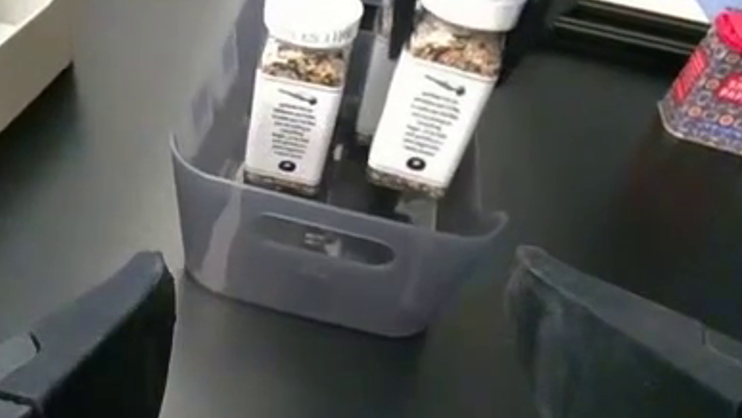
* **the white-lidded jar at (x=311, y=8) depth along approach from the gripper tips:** 20 cm
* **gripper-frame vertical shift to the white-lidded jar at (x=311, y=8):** Up: 3 cm
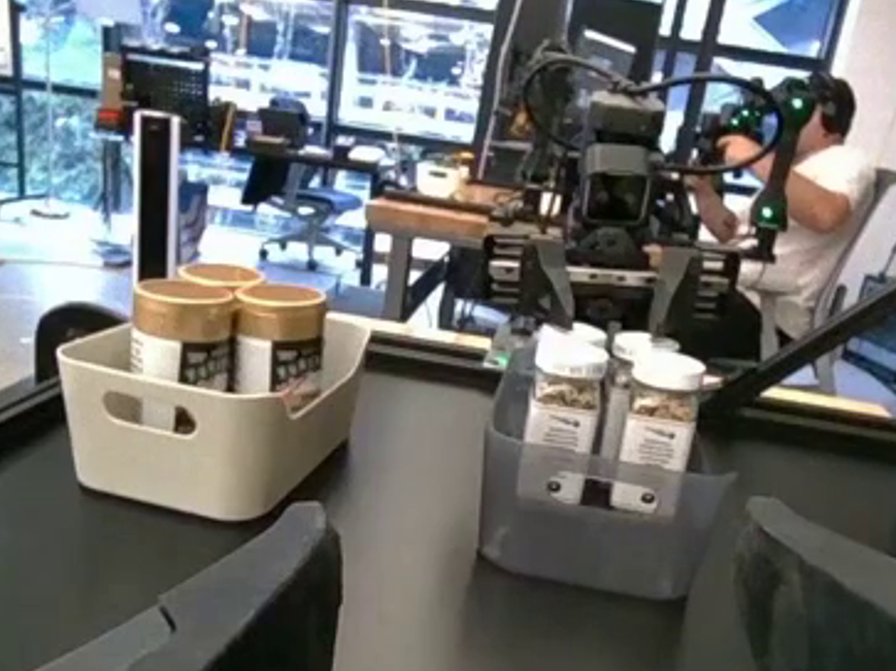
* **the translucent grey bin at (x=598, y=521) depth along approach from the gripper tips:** 29 cm
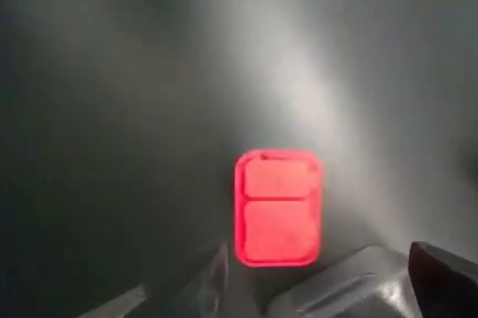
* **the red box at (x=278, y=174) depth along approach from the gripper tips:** 9 cm
